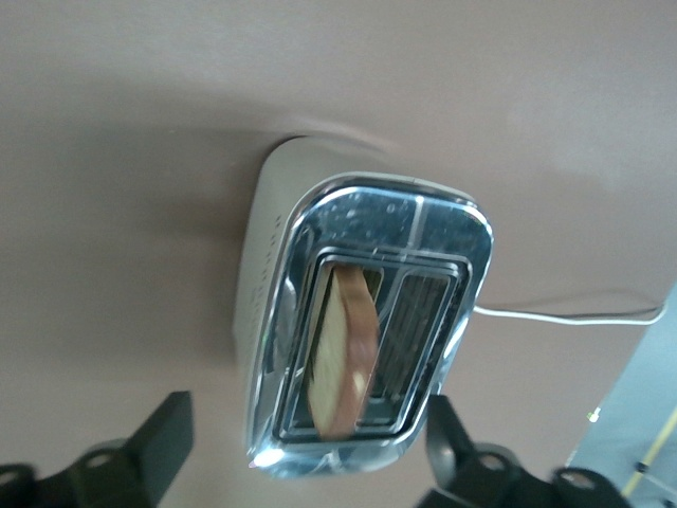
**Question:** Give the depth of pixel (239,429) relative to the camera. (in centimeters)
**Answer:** roughly 52.5 cm

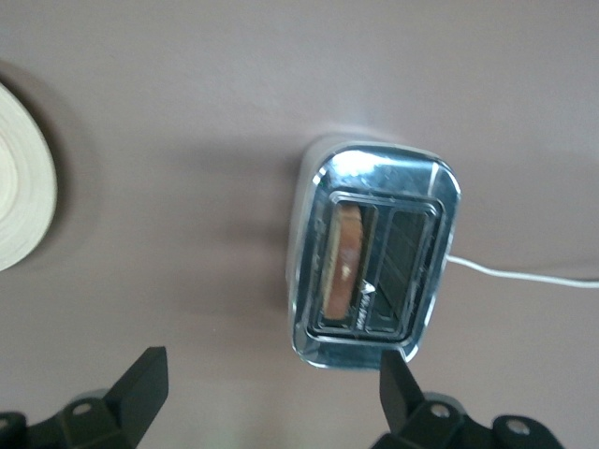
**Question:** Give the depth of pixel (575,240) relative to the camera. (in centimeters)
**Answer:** roughly 58.1 cm

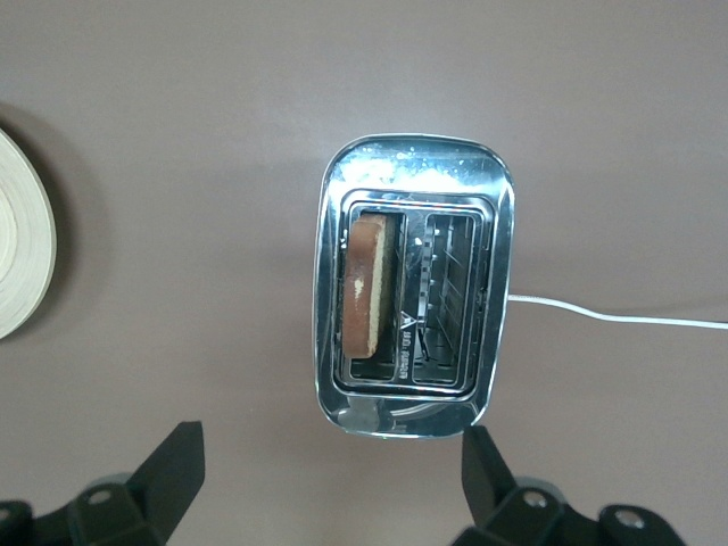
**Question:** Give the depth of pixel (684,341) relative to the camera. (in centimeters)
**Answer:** roughly 54.1 cm

